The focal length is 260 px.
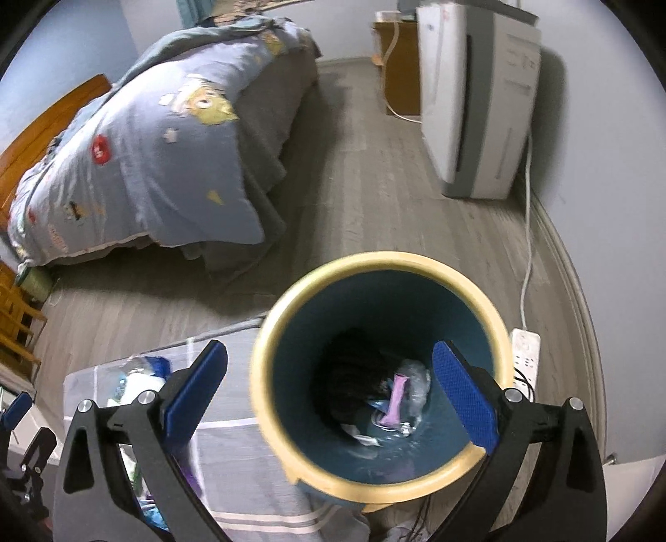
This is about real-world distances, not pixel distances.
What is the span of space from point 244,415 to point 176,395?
21.0 centimetres

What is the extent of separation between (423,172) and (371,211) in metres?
0.263

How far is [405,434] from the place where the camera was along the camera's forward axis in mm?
367

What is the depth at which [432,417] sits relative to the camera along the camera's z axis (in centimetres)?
34.1

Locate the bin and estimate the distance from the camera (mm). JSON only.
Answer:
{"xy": [374, 375], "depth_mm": 402}

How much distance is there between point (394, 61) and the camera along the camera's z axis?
80.9cm

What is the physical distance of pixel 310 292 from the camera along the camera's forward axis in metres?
0.278

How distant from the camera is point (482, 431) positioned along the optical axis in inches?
2.32

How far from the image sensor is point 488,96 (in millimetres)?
403

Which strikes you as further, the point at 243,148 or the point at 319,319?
the point at 243,148

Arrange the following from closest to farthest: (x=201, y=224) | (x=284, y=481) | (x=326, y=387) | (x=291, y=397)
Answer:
(x=284, y=481)
(x=291, y=397)
(x=326, y=387)
(x=201, y=224)

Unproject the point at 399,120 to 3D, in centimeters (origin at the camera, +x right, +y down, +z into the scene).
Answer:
(32.7, -71.1, 101.7)

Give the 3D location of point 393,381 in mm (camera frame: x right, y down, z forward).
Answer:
(108, 184, 396)

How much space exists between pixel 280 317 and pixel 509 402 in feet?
0.756

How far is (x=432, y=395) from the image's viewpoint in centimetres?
37.5

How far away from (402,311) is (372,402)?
18.3 centimetres

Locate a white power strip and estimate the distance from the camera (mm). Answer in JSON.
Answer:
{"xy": [525, 355], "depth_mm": 385}

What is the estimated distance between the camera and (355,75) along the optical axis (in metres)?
1.630

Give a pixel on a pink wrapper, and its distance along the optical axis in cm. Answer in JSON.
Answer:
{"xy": [396, 400], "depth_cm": 37.7}
